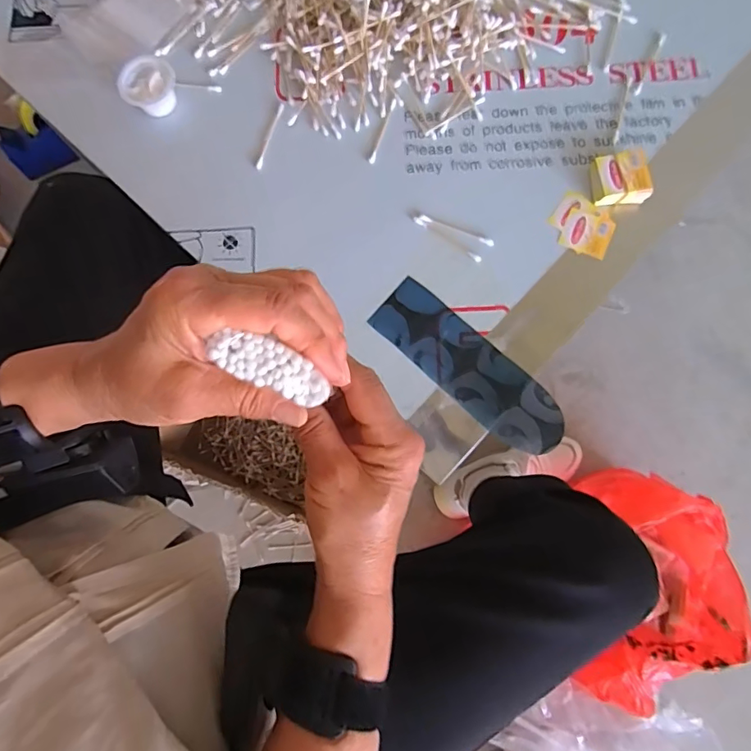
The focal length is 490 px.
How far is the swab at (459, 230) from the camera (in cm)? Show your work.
Endpoints: (414, 217), (493, 245)
Physical size ≈ 7.9 cm
Size in the image = √((493 - 414)² + (245 - 217)²) = 84 px
Depth = focal length · physical size / size in the image = 490 · 7.9 / 84 = 46.1 cm
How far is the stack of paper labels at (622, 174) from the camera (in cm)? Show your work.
Endpoints: (591, 178), (652, 178)
Physical size ≈ 5.6 cm
Size in the image = 652 - 591 = 61 px
Depth = focal length · physical size / size in the image = 490 · 5.6 / 61 = 45.0 cm
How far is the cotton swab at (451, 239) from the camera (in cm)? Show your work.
Endpoints: (413, 215), (482, 259)
Physical size ≈ 7.6 cm
Size in the image = √((482 - 413)² + (259 - 215)²) = 82 px
Depth = focal length · physical size / size in the image = 490 · 7.6 / 82 = 45.4 cm
